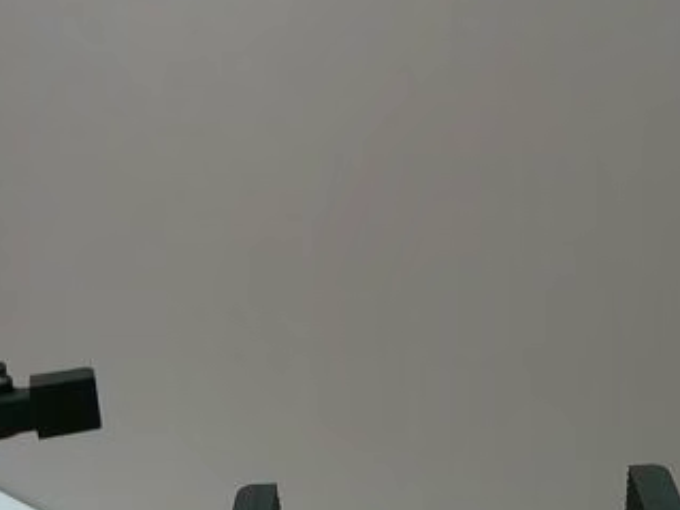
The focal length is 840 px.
- front-most of the spot at column 350, row 295, the spot at column 536, row 190: the spot at column 536, row 190
- farther item, the spot at column 386, row 408 vs the spot at column 557, row 205: the spot at column 386, row 408
- viewer distance to the spot at column 107, row 11: 20.7 inches
